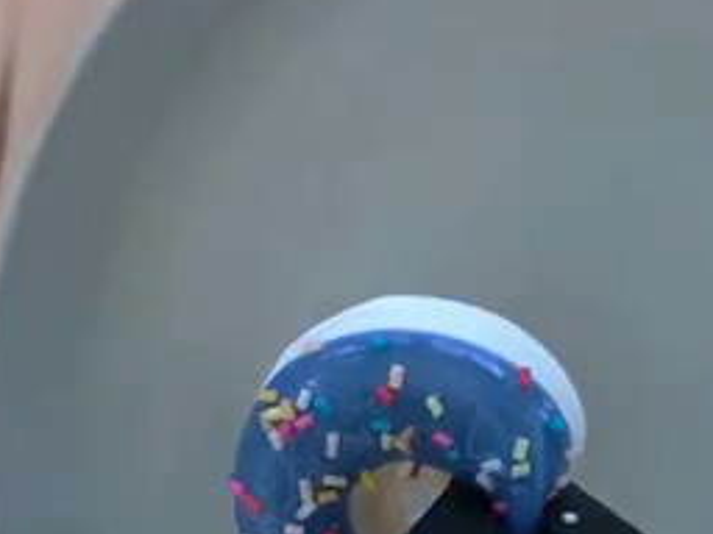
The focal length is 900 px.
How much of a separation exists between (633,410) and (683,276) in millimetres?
21

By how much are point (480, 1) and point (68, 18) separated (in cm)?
6.3

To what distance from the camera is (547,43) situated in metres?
0.136

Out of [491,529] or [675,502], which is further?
[675,502]

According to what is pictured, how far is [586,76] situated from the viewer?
0.447 feet

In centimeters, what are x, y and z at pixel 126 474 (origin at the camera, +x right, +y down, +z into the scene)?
(-3.5, 3.1, 13.5)

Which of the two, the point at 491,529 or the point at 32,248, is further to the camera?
the point at 32,248

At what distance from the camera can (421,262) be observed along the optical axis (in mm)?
136

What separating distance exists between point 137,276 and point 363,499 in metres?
0.056

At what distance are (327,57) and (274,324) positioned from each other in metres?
0.040

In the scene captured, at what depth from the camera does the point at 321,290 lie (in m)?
0.137

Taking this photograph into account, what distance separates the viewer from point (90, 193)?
132 mm

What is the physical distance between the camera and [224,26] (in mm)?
134

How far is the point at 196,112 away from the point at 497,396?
2.61 inches

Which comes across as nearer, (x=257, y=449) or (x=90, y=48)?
(x=257, y=449)

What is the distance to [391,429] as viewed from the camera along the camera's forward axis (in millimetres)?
95

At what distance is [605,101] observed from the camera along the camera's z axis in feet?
0.446

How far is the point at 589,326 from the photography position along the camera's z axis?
0.442 feet

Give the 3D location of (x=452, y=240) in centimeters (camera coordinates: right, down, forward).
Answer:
(1.5, -0.4, 13.6)

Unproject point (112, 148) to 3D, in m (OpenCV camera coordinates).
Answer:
(-0.034, -0.017, 0.132)

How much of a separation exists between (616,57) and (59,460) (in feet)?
0.334
